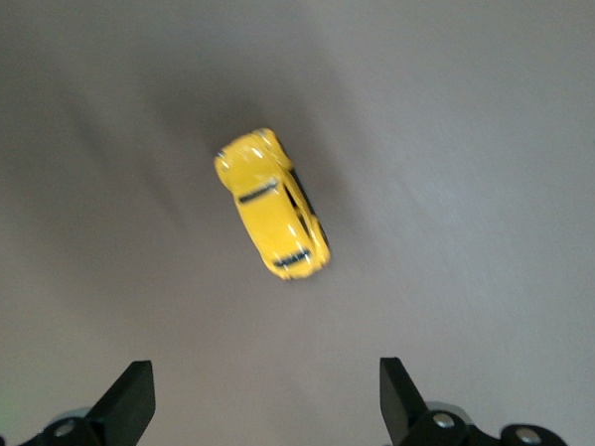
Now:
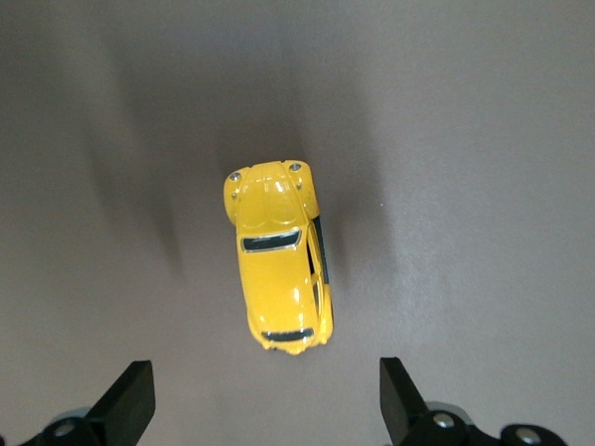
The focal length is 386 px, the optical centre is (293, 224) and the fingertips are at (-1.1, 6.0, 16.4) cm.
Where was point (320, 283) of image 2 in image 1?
[305, 215]
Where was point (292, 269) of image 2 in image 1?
[279, 209]
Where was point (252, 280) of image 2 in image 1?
[253, 225]
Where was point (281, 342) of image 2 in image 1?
[289, 266]
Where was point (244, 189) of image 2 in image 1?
[230, 162]
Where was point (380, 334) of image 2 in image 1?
[370, 245]
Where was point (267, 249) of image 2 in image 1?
[257, 199]
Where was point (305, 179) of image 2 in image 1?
[272, 141]
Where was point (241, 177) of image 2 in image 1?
[226, 154]
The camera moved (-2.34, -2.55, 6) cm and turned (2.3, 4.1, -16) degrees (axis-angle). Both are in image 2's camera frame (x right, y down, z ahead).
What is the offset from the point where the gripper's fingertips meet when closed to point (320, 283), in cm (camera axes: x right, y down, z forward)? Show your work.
Match in image 1: (305, 215)
Lens distortion: small
With the camera's turn undone = (305, 215) rotated by (-2.3, -4.1, 16) degrees = (278, 230)
Disparity in y = 230 - 283 = -53 px
Pixels from centre = 230 - 224 = 6 px
Depth = (focal length * move down - pixels from centre * move ahead) / disparity = (386 * (-2.55) - 6 * 6) / (-53) = (-984.3 - 36) / (-53) = -1020.3 / (-53) = 19.3 cm
Right of the camera = (x - centre x) * depth / focal length = (320 - 293) * 19.3 / 386 = 1.4 cm
Down from the camera = (y - centre y) * depth / focal length = (283 - 224) * 19.3 / 386 = 3.0 cm
From the fingertips = (right, down, depth) - fingertips = (1.4, 3.0, 19.3) - (-1.1, 6.0, 16.4) = (2.5, -3.0, 2.9) cm
If I closed now, would that point be between the fingertips? no
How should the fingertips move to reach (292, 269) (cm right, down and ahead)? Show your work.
Match in image 1: (279, 209)
Lens distortion: small
With the camera's turn undone = (279, 209) rotated by (-2.3, -4.1, 16) degrees = (254, 217)
Disparity in y = 217 - 269 = -52 px
Pixels from centre = 217 - 224 = -7 px
Depth = (focal length * move down - pixels from centre * move ahead) / disparity = (386 * (-2.55) - (-7) * 6) / (-52) = (-984.3 - (-42)) / (-52) = -942.3 / (-52) = 18.1 cm
Right of the camera = (x - centre x) * depth / focal length = (292 - 293) * 18.1 / 386 = 0.0 cm
Down from the camera = (y - centre y) * depth / focal length = (269 - 224) * 18.1 / 386 = 2.1 cm
From the fingertips = (right, down, depth) - fingertips = (0.0, 2.1, 18.1) - (-1.1, 6.0, 16.4) = (1.1, -3.9, 1.7) cm
If I closed now, would that point be between the fingertips? no
